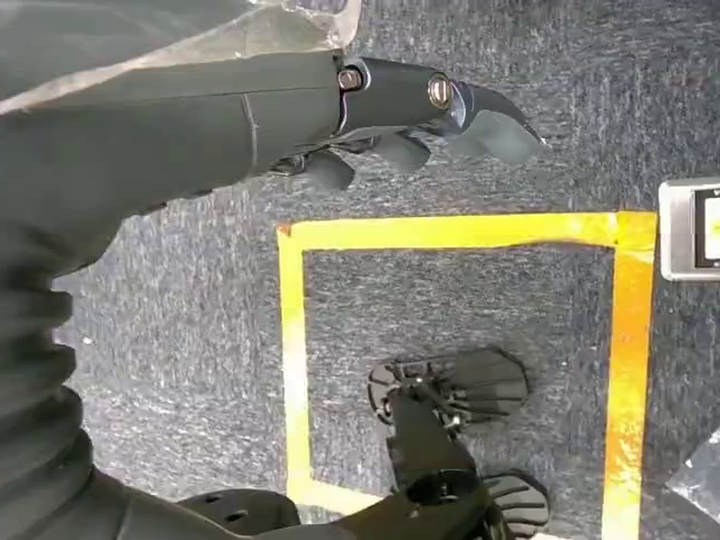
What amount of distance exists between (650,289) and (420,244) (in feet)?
0.97

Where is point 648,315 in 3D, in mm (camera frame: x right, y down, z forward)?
(345, 54, 545)

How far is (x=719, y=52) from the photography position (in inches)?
19.22

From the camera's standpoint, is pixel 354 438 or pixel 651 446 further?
pixel 354 438

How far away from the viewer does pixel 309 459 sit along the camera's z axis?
79.7cm

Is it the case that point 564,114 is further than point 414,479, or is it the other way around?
point 564,114

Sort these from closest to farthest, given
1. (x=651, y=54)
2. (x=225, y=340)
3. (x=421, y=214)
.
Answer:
(x=651, y=54), (x=421, y=214), (x=225, y=340)

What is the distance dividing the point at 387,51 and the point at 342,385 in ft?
1.62

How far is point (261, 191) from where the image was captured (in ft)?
2.58

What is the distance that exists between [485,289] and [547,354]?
0.380 feet

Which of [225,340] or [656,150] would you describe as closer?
[656,150]

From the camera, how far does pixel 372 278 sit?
2.322 feet

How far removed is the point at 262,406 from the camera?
82.9 centimetres

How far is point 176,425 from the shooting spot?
929mm

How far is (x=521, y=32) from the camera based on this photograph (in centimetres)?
57.8

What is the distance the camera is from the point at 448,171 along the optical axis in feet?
2.10

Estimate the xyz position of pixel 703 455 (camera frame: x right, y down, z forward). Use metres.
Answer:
(0.409, 0.221, 0.534)

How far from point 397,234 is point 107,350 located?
2.180 ft

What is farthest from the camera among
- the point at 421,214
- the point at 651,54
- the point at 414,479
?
the point at 421,214

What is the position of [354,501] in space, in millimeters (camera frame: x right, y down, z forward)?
(-7, 370, 769)

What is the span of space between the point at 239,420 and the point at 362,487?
250 mm

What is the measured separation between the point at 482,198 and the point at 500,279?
10.9 centimetres

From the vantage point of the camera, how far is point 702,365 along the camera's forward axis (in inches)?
20.67
